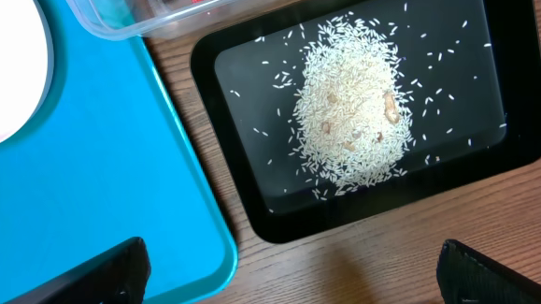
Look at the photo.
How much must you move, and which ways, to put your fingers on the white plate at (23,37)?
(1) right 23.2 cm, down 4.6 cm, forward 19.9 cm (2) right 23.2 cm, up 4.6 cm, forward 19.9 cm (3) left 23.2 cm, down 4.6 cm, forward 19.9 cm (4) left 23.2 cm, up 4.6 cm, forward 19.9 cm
4
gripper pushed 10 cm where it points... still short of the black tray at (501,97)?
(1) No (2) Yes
2
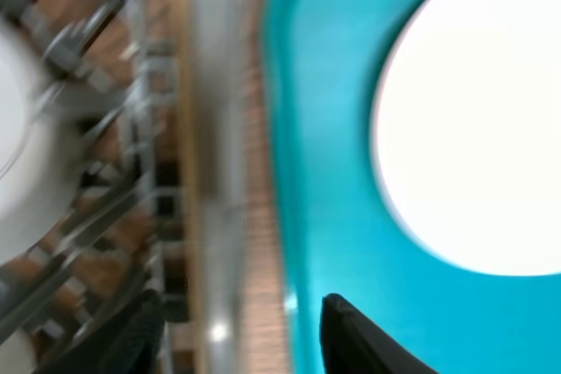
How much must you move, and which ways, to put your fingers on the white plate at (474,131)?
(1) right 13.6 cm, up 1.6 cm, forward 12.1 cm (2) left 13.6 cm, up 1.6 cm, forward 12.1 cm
1
